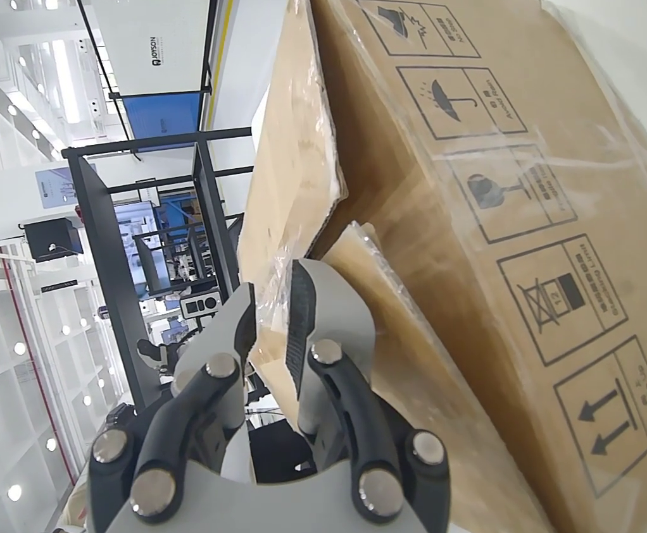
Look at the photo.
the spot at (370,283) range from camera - 10.4 cm
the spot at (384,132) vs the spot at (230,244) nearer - the spot at (384,132)
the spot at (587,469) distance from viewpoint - 7.8 cm
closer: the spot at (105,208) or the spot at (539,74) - the spot at (539,74)
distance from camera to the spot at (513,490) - 8.4 cm
